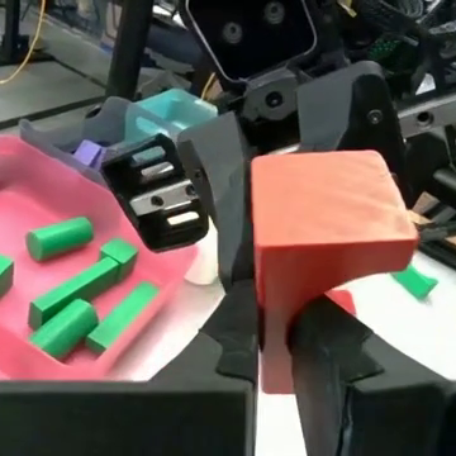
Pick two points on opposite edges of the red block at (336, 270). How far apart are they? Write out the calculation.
Real size ≈ 2.9 cm
Opposite edges: (255, 275), (405, 266)
Apparent size = √((405 − 255)² + (275 − 266)²) = 150 px
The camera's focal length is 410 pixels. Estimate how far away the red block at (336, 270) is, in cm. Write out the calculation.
Distance from the camera = focal length × real size ÷ apparent size = 410 × 2.9 ÷ 150 = 7.9 cm
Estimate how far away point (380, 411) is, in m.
0.05
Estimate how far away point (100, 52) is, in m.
3.29
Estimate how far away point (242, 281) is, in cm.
10.6
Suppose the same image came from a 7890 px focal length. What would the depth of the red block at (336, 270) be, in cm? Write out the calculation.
Distance from the camera = focal length × real size ÷ apparent size = 7890 × 2.9 ÷ 150 = 152.5 cm
